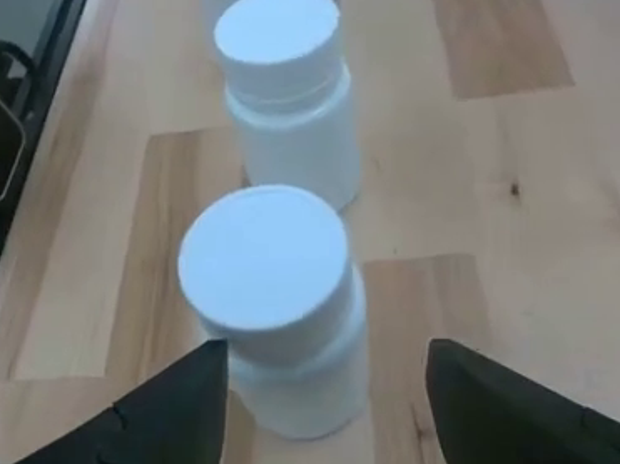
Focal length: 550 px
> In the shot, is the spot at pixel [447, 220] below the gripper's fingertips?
No.
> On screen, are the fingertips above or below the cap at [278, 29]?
Below.
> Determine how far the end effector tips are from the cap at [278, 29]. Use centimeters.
9.3 cm.
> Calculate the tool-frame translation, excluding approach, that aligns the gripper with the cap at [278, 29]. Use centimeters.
Left: 1.0 cm, then up: 6.5 cm.
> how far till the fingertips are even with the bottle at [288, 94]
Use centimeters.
6.1 cm.
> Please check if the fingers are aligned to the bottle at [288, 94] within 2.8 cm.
No.
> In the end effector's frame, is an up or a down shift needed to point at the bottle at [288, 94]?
Up.
